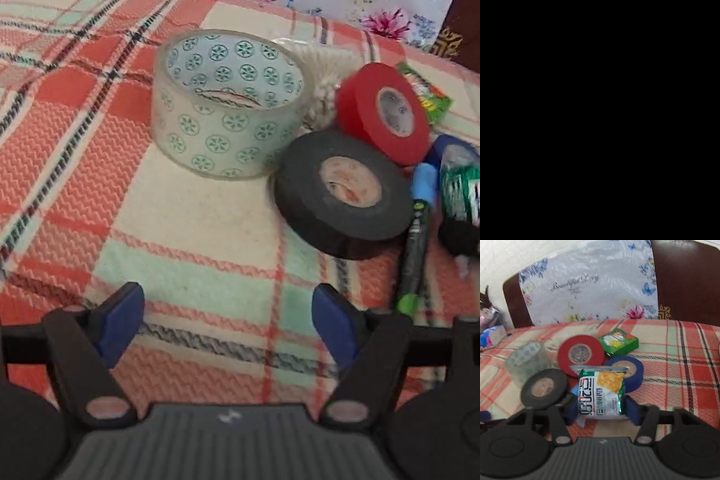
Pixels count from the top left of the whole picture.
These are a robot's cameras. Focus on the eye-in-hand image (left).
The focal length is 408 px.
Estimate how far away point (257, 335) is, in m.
0.15
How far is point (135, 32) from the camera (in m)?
0.28
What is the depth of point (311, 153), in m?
0.21
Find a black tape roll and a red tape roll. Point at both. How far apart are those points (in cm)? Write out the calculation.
Black tape roll: at (344, 192), depth ≈ 19.8 cm
Red tape roll: at (382, 113), depth ≈ 23.5 cm
Offset in the image plane ≈ 6.2 cm
Depth offset = 23.5 − 19.8 = 3.7 cm
Total distance = √(offset in the image plane² + depth offset²) = √(6.2² + 3.7²) = 7.2 cm
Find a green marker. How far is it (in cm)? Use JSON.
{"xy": [415, 249], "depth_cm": 18.7}
